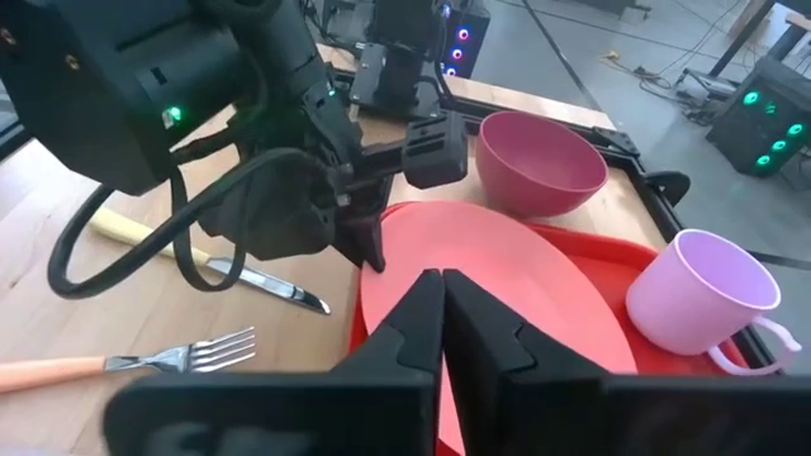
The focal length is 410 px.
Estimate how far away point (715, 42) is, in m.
4.035
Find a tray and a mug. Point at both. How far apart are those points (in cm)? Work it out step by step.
Tray: at (612, 260), depth: about 45.5 cm
Mug: at (705, 291), depth: about 32.5 cm
Gap across the image: about 1.7 cm
Depth gap = 45.5 - 32.5 = 13.0 cm
Total distance = sqrt(gap across the image^2 + depth gap^2) = sqrt(1.7^2 + 13.0^2) = 13.1 cm
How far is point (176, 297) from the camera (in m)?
0.311
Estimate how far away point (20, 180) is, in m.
0.355
